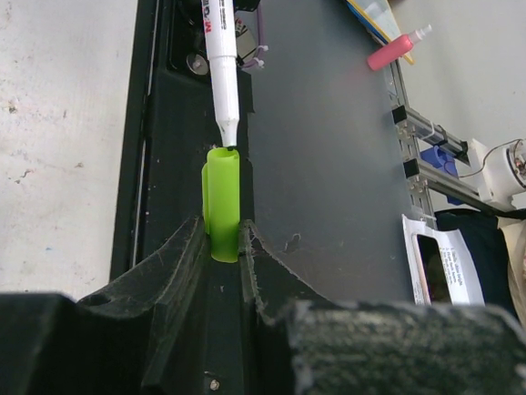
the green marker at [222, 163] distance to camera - 5.2 inches
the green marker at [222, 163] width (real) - 0.5 inches
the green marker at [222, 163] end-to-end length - 1.6 inches
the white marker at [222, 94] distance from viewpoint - 5.1 inches
